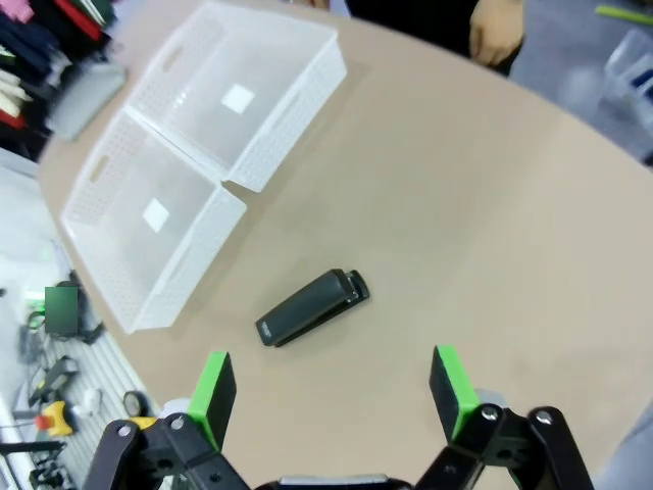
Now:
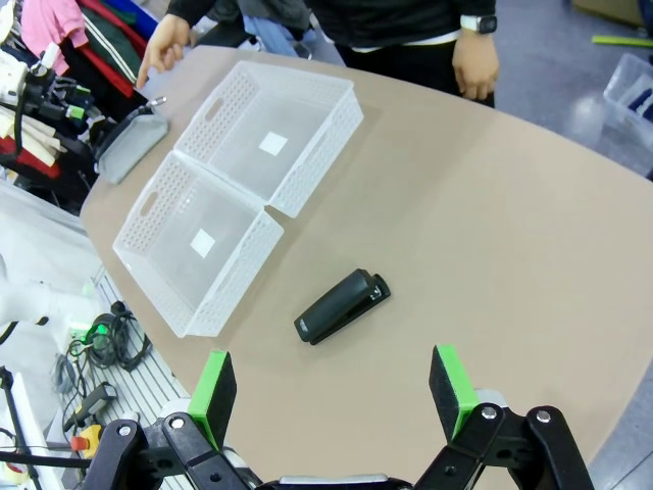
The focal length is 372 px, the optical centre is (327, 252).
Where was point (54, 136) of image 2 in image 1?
[19, 85]
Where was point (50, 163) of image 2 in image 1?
[15, 114]
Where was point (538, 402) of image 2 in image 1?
hidden
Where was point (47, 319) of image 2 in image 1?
[4, 290]
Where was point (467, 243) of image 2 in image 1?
[465, 241]
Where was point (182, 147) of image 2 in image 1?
[135, 103]
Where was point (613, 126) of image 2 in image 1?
[612, 101]
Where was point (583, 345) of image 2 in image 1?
[585, 373]
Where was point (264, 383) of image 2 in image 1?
hidden
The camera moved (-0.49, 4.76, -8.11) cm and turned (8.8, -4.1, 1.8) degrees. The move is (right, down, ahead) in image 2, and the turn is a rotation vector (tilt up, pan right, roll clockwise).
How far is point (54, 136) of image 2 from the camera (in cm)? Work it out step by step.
In image 1: (19, 85)
Lens distortion: too large to triangulate
Depth: about 155.4 cm
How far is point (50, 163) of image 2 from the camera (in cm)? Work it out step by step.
In image 1: (15, 114)
Lens distortion: too large to triangulate
Depth: about 157.0 cm
